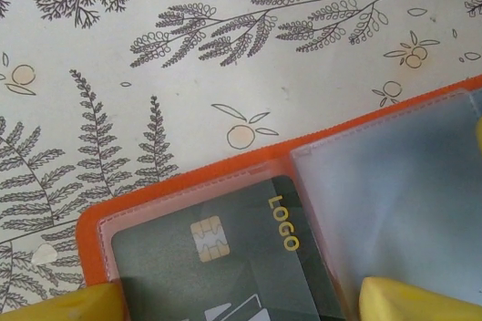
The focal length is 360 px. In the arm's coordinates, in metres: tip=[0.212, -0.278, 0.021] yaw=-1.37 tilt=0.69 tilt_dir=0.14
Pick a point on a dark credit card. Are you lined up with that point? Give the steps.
Dark credit card: at (251, 295)
Going straight down, the gripper lands at: (241, 298)
Offset right in the image ≈ 0.002 m
Offset up in the image ≈ 0.001 m
Image right, in the arm's axes = (cos(yaw), sin(yaw)) = (cos(-1.37), sin(-1.37)) = (0.199, -0.980)
Image up, in the arm's axes = (-sin(yaw), cos(yaw)) = (0.980, 0.199)
Move = offset right × image right + offset up × image up = 0.002 × (0.199, -0.980) + 0.001 × (0.980, 0.199) = (0.001, -0.002) m
Target = tip + move = (0.212, -0.278) + (0.001, -0.002) = (0.213, -0.280) m
Length of the move = √(0.001² + (-0.002)²) = 0.002 m
Lined up (within 0.02 m)? 0.002 < 0.02, so yes
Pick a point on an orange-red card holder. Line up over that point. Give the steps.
Orange-red card holder: at (178, 189)
Going straight down, the gripper lands at: (241, 298)
Offset right in the image ≈ -0.018 m
Offset up in the image ≈ 0.030 m
Image right, in the arm's axes = (cos(yaw), sin(yaw)) = (cos(-1.37), sin(-1.37)) = (0.199, -0.980)
Image up, in the arm's axes = (-sin(yaw), cos(yaw)) = (0.980, 0.199)
Move = offset right × image right + offset up × image up = -0.018 × (0.199, -0.980) + 0.030 × (0.980, 0.199) = (0.026, 0.024) m
Target = tip + move = (0.212, -0.278) + (0.026, 0.024) = (0.238, -0.254) m
Length of the move = √(0.026² + 0.024²) = 0.035 m
Lined up before the move (within 0.02 m)? 0.035 ≥ 0.02, so no
